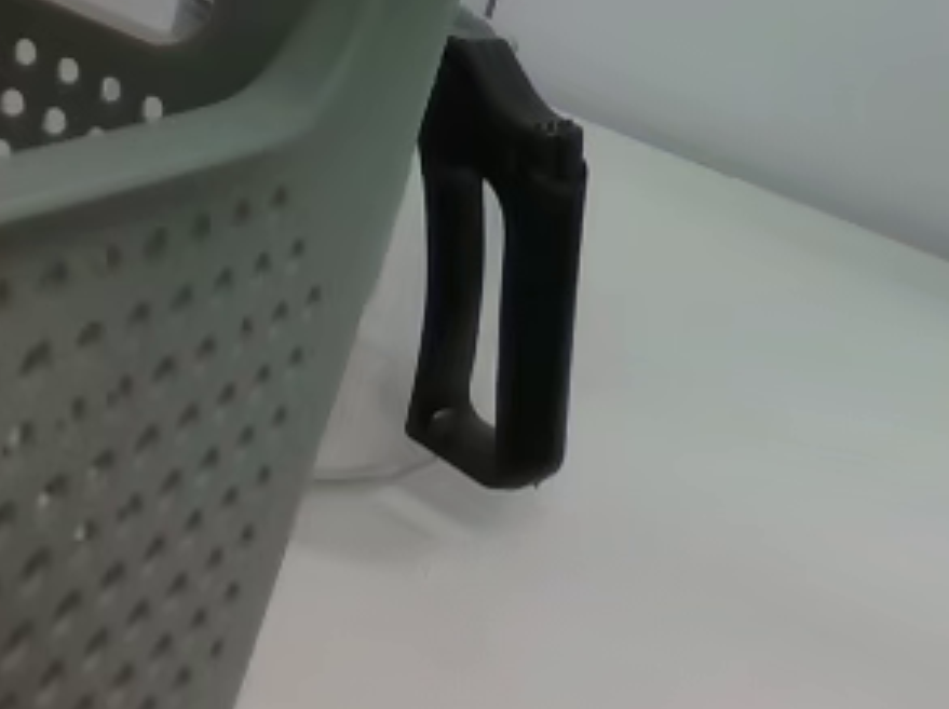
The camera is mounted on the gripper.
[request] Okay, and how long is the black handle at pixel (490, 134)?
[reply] 11cm
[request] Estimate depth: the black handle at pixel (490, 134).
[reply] 47cm
